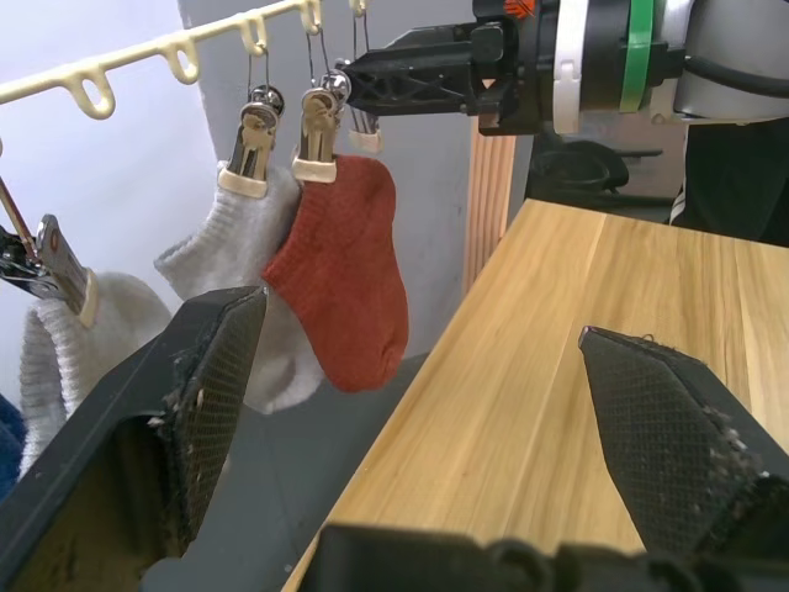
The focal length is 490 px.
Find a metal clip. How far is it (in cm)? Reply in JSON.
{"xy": [322, 104], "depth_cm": 20.0}
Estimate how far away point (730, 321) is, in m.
0.414
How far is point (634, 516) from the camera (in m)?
0.082
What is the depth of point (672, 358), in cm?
7.9
